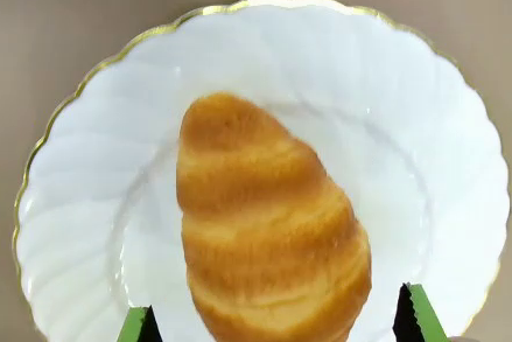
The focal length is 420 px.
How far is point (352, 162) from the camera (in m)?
0.165
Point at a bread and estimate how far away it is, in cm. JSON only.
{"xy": [276, 242], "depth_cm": 13.1}
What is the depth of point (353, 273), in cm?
14.3
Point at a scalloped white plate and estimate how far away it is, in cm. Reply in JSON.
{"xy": [395, 124], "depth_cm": 15.7}
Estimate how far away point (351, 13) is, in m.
0.132
